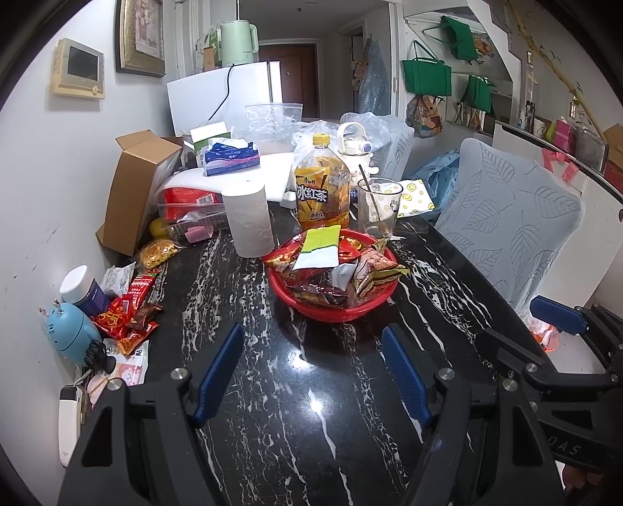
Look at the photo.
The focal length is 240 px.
Operator: Does the paper roll fit in 11 centimetres of space side to side?
1: Yes 2: No
Robot: 1: Yes
Operator: What distance separates the cardboard box at (148, 160) from the red basket at (319, 313)?
1: 41.6 centimetres 2: 128.1 centimetres 3: 73.0 centimetres 4: 224.9 centimetres
Robot: 1: 41.6 centimetres
Operator: closer to camera: the red basket or the cardboard box at (148, 160)?
1: the cardboard box 2: the red basket
Robot: 2: the red basket
Operator: What's the range from the camera to the paper roll?
1: 64.0 centimetres 2: 20.9 centimetres 3: 111.9 centimetres 4: 36.6 centimetres
Robot: 4: 36.6 centimetres
